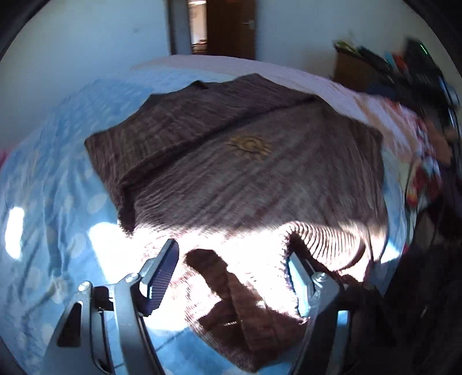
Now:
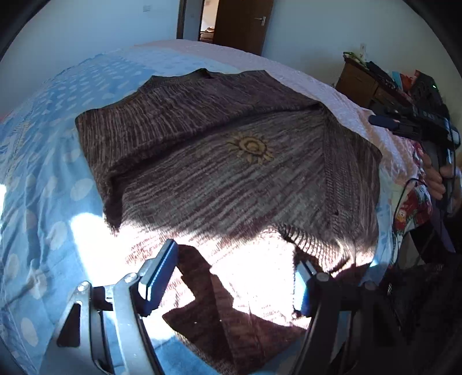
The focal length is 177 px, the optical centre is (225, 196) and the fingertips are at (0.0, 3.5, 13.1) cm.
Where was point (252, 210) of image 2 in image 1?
[254, 202]
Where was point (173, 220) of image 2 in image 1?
[182, 219]
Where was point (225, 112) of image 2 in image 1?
[222, 117]
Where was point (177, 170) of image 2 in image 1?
[182, 175]
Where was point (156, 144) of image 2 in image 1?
[160, 154]
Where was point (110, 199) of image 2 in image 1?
[124, 207]
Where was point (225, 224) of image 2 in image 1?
[230, 217]
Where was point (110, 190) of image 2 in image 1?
[123, 199]
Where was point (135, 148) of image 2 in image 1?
[142, 160]
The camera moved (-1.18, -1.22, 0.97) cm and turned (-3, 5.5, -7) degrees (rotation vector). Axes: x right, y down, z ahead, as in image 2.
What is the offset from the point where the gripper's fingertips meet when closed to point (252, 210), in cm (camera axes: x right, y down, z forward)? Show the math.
In image 1: (254, 202)
Lens distortion: small
Without the rotation = (254, 202) rotated by (3, -5.5, 7) degrees = (236, 195)
Parallax in x = 236 - 252 = -16 px
Pixels from centre = 236 - 225 = 11 px
Depth = (focal length · move right - pixels from centre · move ahead) / parallax = (177 · (-1.18) - 11 · 0.97) / (-16) = (-208.86 - 10.67) / (-16) = -219.53 / (-16) = 13.7 cm
Right of the camera = (x - centre x) · depth / focal length = (252 - 225) · 13.7 / 177 = 2.1 cm
Down from the camera = (y - centre y) · depth / focal length = (210 - 196) · 13.7 / 177 = 1.1 cm
Offset = (right, down, depth) - fingertips = (2.1, 1.1, 13.7) - (0.0, 3.5, 13.1) = (2.1, -2.4, 0.6) cm
Between the fingers? no
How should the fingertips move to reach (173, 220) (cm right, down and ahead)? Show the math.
In image 1: (182, 219)
Lens distortion: small
Without the rotation = (182, 219) rotated by (3, -5.5, 7) degrees = (162, 204)
Parallax in y = 204 - 220 = -16 px
Pixels from centre = 204 - 196 = 8 px
Depth = (focal length · move down - pixels from centre · move ahead) / parallax = (177 · (-1.22) - 8 · 0.97) / (-16) = (-215.94 - 7.76) / (-16) = -223.7 / (-16) = 14.0 cm
Right of the camera = (x - centre x) · depth / focal length = (173 - 225) · 14.0 / 177 = -4.1 cm
Down from the camera = (y - centre y) · depth / focal length = (220 - 196) · 14.0 / 177 = 1.9 cm
Offset = (right, down, depth) - fingertips = (-4.1, 1.9, 14.0) - (0.0, 3.5, 13.1) = (-4.1, -1.6, 0.9) cm
Between the fingers? maybe
